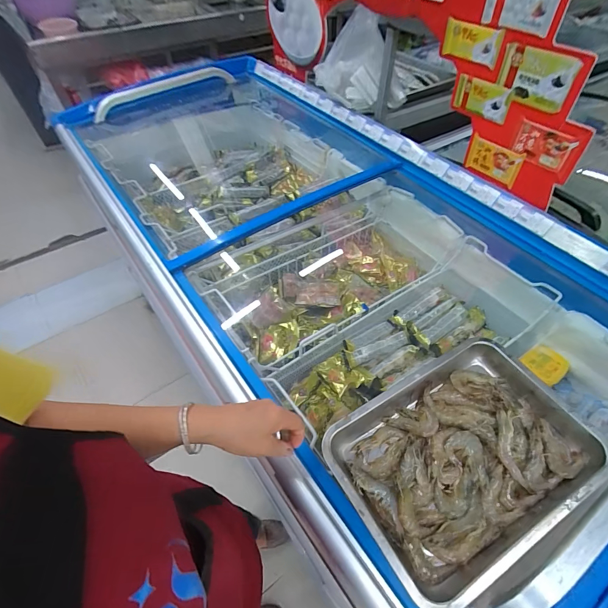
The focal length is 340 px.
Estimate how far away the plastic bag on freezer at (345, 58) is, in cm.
108.3
